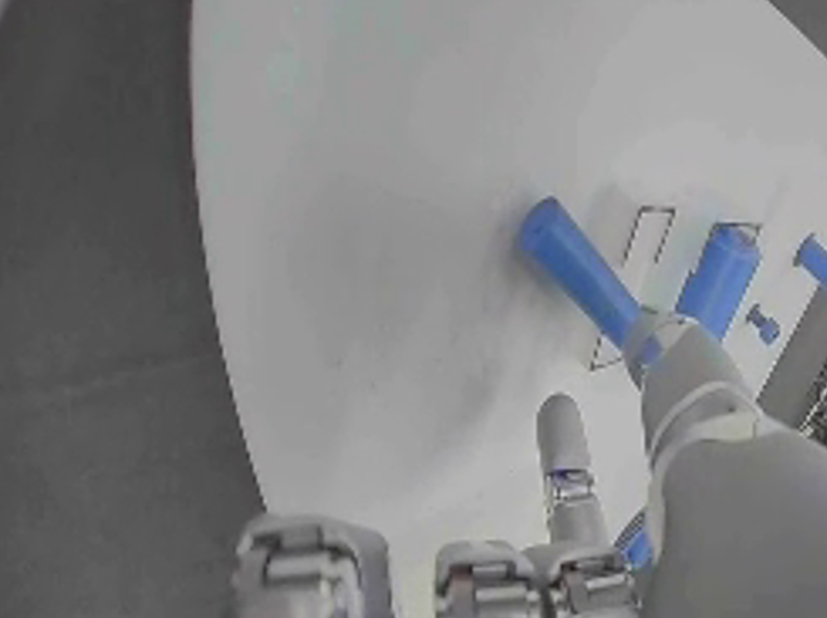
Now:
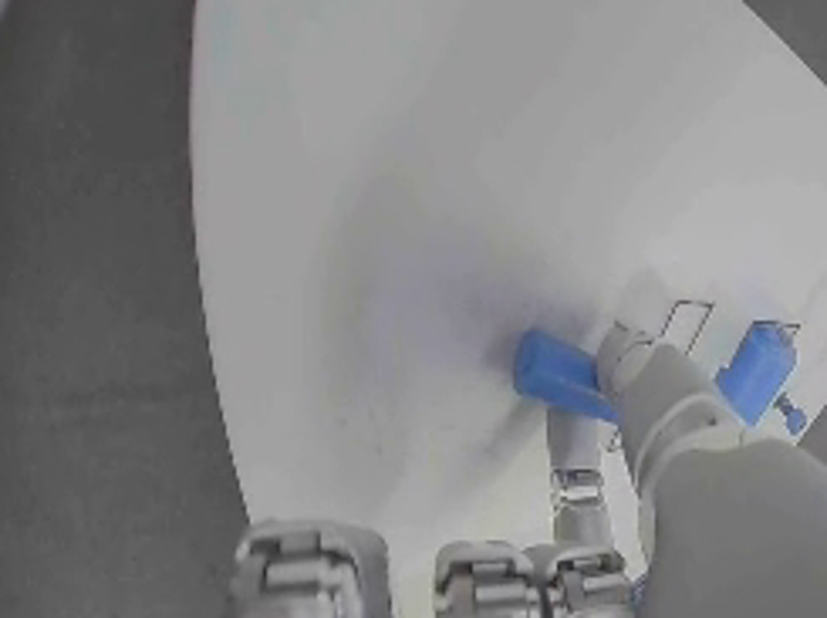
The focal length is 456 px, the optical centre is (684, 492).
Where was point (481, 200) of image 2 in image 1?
[454, 133]
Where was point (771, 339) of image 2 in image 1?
[734, 239]
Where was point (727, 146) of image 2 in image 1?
[674, 62]
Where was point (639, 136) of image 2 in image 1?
[592, 59]
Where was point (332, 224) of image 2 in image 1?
[322, 168]
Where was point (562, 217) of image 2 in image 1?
[528, 142]
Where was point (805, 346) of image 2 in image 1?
[769, 247]
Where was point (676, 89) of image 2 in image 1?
[622, 12]
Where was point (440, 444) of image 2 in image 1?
[432, 378]
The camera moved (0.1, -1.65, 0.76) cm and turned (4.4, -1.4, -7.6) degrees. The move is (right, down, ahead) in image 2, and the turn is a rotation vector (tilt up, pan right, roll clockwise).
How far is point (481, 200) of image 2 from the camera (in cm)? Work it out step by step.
In image 1: (454, 133)
Lens distortion: too large to triangulate
Depth by eye ≈ 8.4 cm
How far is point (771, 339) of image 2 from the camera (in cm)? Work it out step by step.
In image 1: (734, 239)
Lens distortion: too large to triangulate
Depth by eye ≈ 16.9 cm
